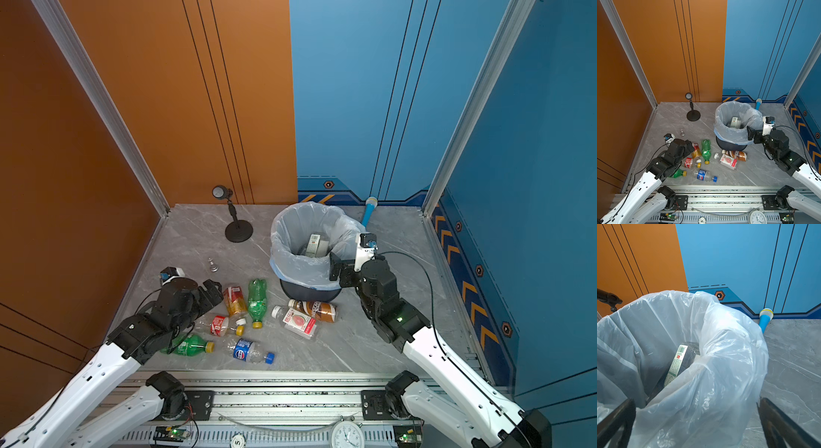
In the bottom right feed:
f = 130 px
Q: What's the distance to the labelled bottle at <680, 359> from the camera position, in cm? Digits only.
A: 29.1
Q: How far sideways must you move the gripper to be aligned with the labelled bottle at <680, 359>, in cm? Digits only. Count right as positive.
A: -3.4
